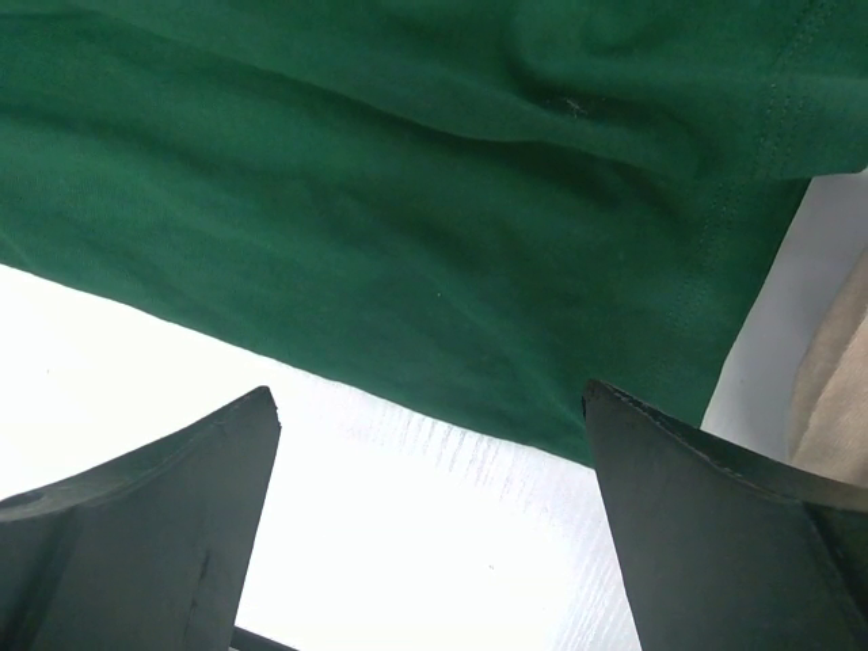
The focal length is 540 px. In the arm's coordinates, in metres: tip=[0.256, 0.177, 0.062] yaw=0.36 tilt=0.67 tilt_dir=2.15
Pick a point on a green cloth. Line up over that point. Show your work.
Green cloth: at (463, 209)
Where the gripper would land: (463, 338)
Error right in the picture ~ 0.001 m
Error up in the picture ~ 0.047 m
Picture right, in the arm's axes = (cos(yaw), sin(yaw)) = (cos(0.36), sin(0.36)) = (0.936, 0.352)
Picture up, in the arm's axes = (-sin(yaw), cos(yaw)) = (-0.352, 0.936)
Move = error right * picture right + error up * picture up = 0.001 * (0.936, 0.352) + 0.047 * (-0.352, 0.936) = (-0.016, 0.044) m
Target = tip + move = (0.256, 0.177) + (-0.016, 0.044) = (0.240, 0.221) m
Length of the move = sqrt((-0.016)**2 + 0.044**2) = 0.047 m
Lined up before moving (within 0.02 m)? 0.047 >= 0.02, so no
